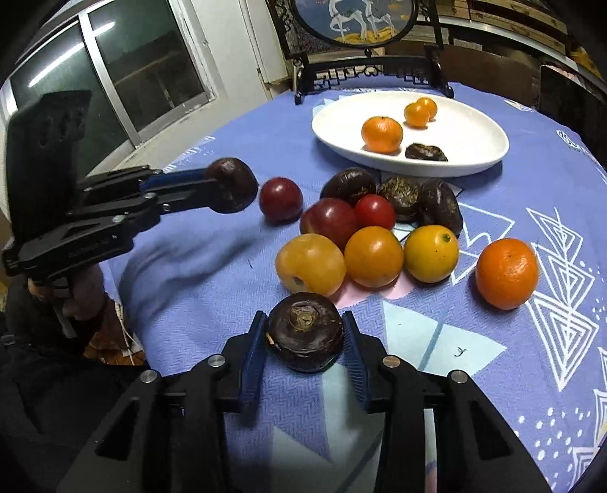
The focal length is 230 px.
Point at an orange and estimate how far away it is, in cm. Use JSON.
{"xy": [374, 252], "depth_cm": 12.6}
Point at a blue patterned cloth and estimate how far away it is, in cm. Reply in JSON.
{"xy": [194, 278], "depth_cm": 18.0}
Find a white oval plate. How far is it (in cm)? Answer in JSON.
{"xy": [473, 142], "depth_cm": 21.2}
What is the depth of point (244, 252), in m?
0.190
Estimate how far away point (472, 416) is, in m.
0.046
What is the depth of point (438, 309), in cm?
12.3
